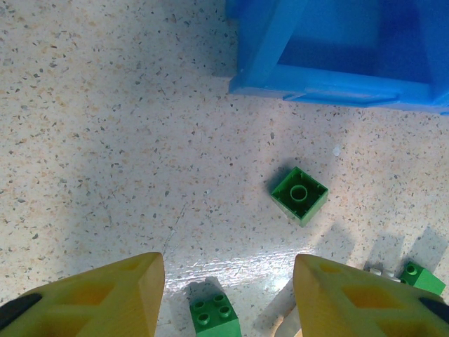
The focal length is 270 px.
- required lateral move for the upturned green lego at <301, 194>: Right
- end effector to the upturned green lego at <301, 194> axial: 11.5 centimetres
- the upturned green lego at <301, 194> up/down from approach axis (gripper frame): Down by 4.3 centimetres
